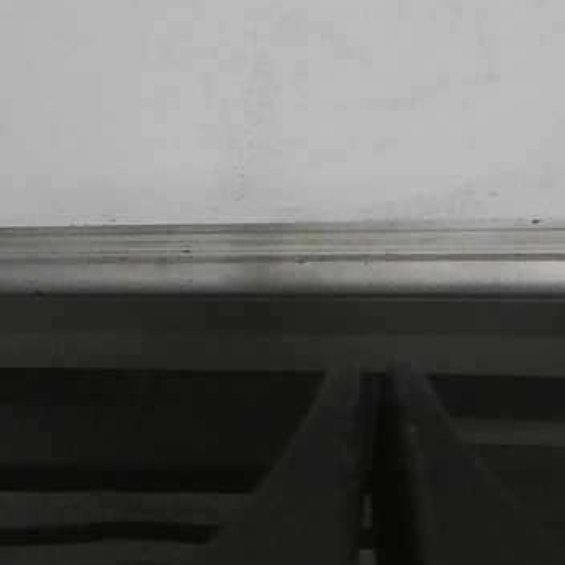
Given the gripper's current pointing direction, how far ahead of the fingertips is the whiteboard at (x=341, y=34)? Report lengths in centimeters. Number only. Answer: 12
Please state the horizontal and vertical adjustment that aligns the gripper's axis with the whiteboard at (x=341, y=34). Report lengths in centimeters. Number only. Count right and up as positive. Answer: -1, 4
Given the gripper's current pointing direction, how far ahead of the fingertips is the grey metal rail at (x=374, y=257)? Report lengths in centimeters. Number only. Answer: 10
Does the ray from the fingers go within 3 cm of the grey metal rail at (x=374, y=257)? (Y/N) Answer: Y
